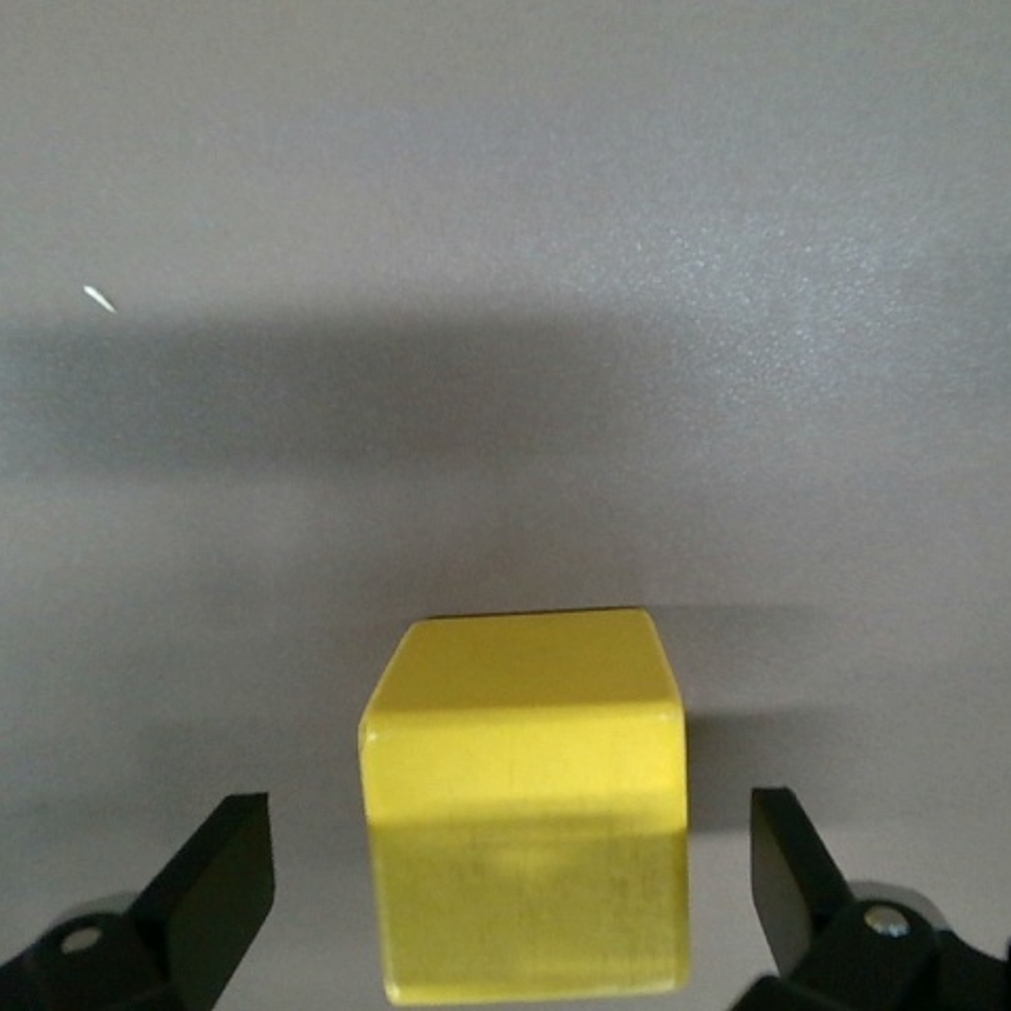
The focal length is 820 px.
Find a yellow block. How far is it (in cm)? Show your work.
Location: (521, 736)
Edge pixels: (368, 815), (685, 798)
Size in pixels = √((685 − 368)² + (815 − 798)²) = 317 px
True size ≈ 4.9 cm
Depth = focal length × true size ÷ size in pixels = 820 × 4.9 ÷ 317 = 12.7 cm
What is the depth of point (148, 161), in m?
0.15
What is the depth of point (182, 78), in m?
0.15
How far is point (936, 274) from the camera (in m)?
0.16
